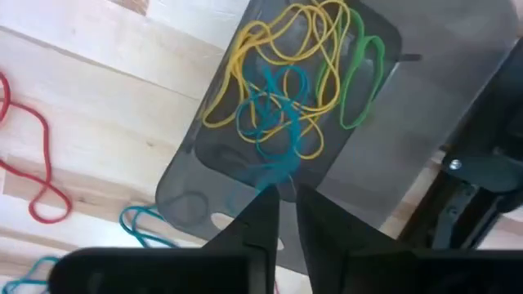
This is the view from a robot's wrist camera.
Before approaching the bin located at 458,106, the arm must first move 6.7 inches to the right and 0.3 inches up.
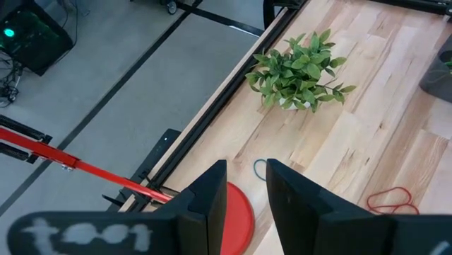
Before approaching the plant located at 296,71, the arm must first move 4.2 inches to the right and 0.6 inches up.
